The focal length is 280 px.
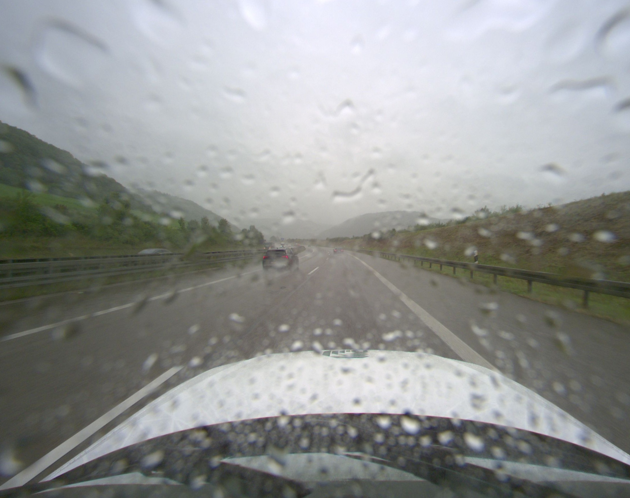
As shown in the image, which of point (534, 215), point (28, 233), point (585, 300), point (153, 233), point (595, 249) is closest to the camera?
point (585, 300)

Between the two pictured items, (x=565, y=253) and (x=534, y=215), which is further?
(x=534, y=215)

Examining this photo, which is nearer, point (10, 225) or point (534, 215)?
point (534, 215)

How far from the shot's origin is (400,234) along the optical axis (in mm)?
65149

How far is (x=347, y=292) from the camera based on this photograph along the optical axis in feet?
30.2

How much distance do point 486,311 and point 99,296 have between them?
14.1 meters

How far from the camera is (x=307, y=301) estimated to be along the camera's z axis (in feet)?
26.3

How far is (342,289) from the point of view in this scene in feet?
32.7

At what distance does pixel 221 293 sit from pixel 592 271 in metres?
14.0

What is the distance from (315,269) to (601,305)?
47.7 ft

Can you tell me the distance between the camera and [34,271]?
11799 millimetres

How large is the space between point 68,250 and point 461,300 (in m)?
44.2

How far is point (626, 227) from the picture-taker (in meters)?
11.1

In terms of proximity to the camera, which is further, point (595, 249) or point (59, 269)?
point (59, 269)

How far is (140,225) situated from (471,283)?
5659cm

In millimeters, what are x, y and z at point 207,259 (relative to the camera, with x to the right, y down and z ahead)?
(-8228, 808, 22413)

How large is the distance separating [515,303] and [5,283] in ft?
47.4

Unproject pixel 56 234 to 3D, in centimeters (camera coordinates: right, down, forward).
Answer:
(-3160, -186, 3744)

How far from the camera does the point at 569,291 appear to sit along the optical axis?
881 centimetres

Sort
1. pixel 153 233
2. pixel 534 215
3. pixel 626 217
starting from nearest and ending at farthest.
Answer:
pixel 626 217
pixel 534 215
pixel 153 233

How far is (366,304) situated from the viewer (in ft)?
23.6

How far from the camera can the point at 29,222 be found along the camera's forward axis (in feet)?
116

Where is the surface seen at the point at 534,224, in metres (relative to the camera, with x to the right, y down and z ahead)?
(16.12, -1.75, 18.73)
